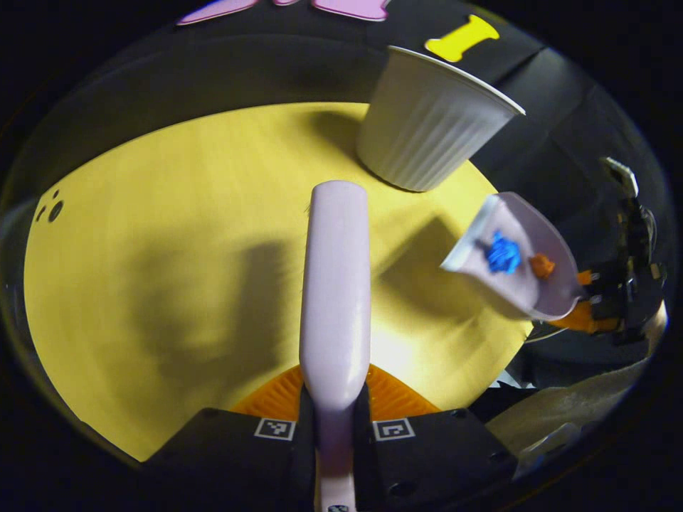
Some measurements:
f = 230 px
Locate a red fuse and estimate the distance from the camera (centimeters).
Not in the image.
Where along the depth axis is the surface at (382,378), counting from the camera? A rough figure will do.
Approximately 11 cm.
Checking: how far is the desktop located at (162,285) from the surface at (197,208)? A rough figure will do.
Approximately 12 cm.
I'd like the distance from the camera to the surface at (513,170). A rough figure will do.
Approximately 48 cm.
